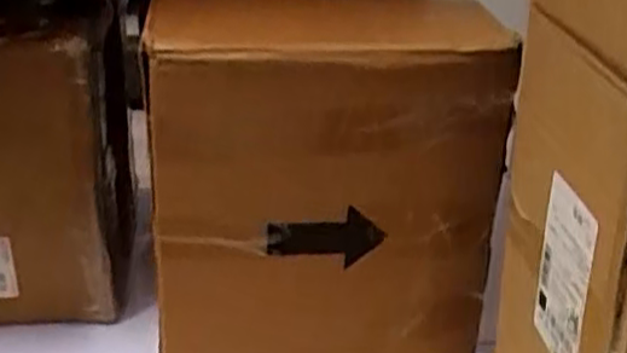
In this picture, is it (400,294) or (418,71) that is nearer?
(418,71)

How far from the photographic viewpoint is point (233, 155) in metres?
0.684

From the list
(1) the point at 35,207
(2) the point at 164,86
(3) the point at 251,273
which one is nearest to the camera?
(2) the point at 164,86

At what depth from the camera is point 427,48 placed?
654mm

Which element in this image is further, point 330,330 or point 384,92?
point 330,330

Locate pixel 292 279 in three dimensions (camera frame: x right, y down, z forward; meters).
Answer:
(-0.018, 0.092, 0.734)

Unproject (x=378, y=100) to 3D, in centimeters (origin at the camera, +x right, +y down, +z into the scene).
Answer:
(5.3, -6.2, 66.5)

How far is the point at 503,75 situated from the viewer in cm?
68.6

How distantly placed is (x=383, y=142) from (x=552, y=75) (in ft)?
0.495

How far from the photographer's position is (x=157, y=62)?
0.640 metres

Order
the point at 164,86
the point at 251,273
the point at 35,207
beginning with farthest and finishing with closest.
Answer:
the point at 35,207 → the point at 251,273 → the point at 164,86

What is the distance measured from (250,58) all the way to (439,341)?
13.05 inches

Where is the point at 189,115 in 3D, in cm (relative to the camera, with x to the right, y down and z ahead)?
(-9.9, -4.9, 66.2)

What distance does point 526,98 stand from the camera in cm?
67.0

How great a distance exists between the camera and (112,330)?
0.872 metres

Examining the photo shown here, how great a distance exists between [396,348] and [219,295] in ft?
0.585

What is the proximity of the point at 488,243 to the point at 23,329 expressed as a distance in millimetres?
485

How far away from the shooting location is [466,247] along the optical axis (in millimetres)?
750

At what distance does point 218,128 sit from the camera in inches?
26.35

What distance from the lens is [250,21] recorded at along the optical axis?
0.778 meters

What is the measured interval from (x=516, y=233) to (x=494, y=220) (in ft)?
0.344

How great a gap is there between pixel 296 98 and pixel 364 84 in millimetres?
56
